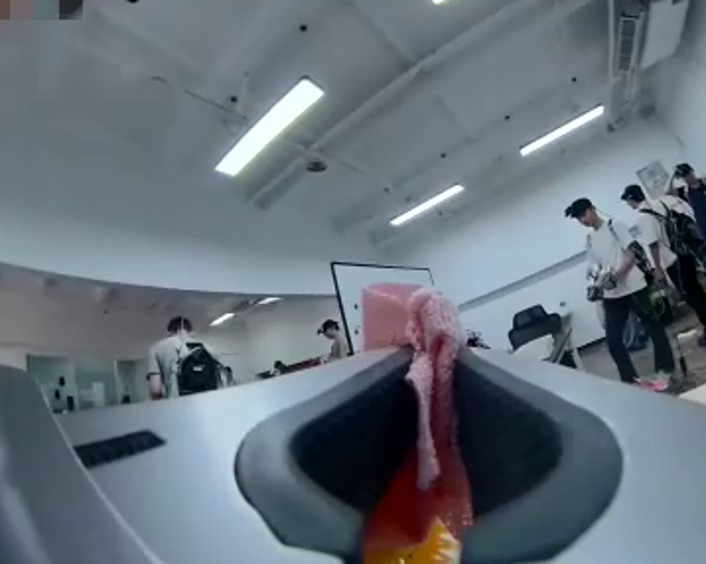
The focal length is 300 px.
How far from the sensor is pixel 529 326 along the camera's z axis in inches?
98.26

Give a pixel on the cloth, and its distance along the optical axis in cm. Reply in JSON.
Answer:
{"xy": [428, 371], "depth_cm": 10.2}

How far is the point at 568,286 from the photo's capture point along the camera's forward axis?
12.536ft

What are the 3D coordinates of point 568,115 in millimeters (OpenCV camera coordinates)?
(3205, -2412, 3211)

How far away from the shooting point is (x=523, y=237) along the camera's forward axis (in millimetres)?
4262

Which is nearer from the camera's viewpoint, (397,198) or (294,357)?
(397,198)

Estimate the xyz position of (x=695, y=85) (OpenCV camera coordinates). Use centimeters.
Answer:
(409.2, -214.9, 154.0)

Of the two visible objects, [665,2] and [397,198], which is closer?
[665,2]

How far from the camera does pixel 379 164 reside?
4062 mm

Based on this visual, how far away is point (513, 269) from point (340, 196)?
3053mm

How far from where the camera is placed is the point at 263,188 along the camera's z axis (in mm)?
4110

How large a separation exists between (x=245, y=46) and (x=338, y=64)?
0.919m

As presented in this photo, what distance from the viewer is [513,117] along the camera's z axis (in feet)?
10.903

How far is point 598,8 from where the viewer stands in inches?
61.69

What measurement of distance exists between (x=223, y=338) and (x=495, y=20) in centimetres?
643.4

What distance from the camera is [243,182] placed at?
13.514 feet

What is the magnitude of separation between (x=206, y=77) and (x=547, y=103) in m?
4.321
